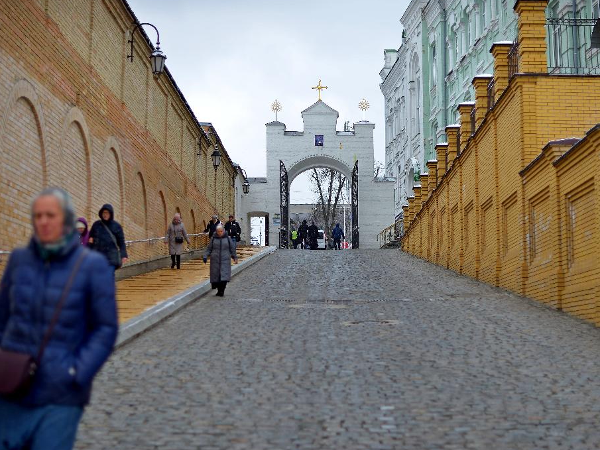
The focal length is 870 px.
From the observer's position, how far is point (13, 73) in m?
13.9

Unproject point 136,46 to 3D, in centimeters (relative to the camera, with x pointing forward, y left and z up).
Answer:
(2354, 439, 482)

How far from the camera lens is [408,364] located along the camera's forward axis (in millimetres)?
9183

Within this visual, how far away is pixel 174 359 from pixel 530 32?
9783 mm

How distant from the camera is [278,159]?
56686mm

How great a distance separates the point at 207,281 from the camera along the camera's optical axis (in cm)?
1875

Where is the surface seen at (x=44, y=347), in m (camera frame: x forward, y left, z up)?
(3.98, 1.15, -0.55)

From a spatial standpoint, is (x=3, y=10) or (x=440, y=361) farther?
(x=3, y=10)

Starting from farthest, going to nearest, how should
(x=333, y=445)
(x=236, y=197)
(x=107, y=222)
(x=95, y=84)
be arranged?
(x=236, y=197)
(x=95, y=84)
(x=107, y=222)
(x=333, y=445)

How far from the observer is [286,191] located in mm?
46637

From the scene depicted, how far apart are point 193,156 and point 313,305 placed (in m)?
20.5

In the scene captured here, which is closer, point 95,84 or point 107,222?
point 107,222

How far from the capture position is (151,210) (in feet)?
85.3

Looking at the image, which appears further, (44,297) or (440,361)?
(440,361)

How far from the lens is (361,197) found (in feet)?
183

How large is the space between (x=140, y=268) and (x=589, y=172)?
13.3m

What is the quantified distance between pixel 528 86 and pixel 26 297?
1314 cm

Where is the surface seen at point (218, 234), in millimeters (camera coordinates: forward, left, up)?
(17315, 1613, -183)

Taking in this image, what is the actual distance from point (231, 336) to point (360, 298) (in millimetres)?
5472

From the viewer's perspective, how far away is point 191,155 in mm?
34300

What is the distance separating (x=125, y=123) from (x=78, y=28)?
4.68 m

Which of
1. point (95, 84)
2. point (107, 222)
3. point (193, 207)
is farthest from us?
point (193, 207)

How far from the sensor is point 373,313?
45.9 ft
